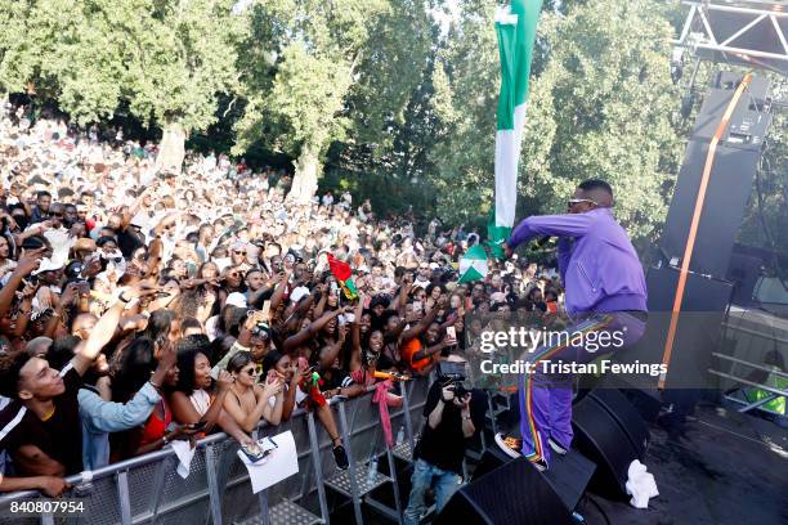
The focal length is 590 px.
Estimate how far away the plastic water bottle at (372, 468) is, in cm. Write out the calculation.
Opposite edges: (374, 457), (371, 483)
Actual size ≈ 25.0 cm
Size in pixels = √((374 − 371)² + (483 − 457)²) = 26 px
Depth = focal length × actual size / size in pixels = 590 × 25.0 / 26 = 567.3 cm
